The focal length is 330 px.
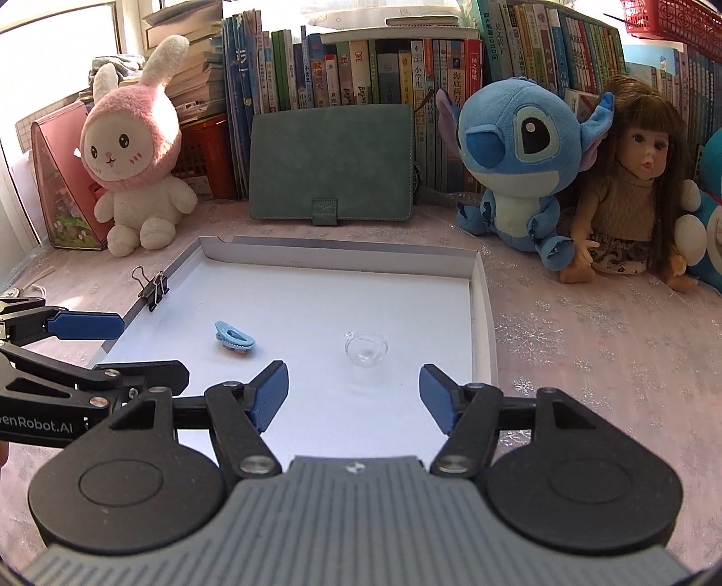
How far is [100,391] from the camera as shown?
104 millimetres

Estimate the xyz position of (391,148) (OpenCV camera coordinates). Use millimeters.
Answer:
(41, -167, 379)

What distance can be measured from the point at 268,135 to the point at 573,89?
434 millimetres

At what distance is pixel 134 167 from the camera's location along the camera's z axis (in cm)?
34.8

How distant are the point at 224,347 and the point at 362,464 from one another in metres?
0.23

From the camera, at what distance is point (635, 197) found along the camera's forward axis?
0.27 m

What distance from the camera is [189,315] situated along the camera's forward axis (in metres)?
0.29

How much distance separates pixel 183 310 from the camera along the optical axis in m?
0.30

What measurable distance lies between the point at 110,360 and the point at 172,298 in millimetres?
99

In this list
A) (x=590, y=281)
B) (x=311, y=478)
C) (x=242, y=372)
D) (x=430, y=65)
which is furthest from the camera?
(x=430, y=65)

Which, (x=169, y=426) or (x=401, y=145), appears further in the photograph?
(x=401, y=145)

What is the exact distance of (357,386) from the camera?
23.0 cm

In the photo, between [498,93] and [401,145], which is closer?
[498,93]

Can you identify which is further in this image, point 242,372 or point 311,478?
point 242,372

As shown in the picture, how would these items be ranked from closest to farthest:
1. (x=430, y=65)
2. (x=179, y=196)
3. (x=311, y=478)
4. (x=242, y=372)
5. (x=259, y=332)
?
(x=311, y=478), (x=242, y=372), (x=259, y=332), (x=430, y=65), (x=179, y=196)

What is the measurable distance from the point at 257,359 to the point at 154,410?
18.0 centimetres

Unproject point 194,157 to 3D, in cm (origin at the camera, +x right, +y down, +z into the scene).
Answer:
(-25.3, -20.2, 45.6)

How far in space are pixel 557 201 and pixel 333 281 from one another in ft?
0.81

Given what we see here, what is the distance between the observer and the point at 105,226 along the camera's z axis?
16.74 inches

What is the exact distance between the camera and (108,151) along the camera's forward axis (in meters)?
0.32

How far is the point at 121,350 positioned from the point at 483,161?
14.90 inches

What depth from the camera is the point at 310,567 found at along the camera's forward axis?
0.03m

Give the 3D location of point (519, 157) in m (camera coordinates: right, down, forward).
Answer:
(0.148, -0.118, 0.265)
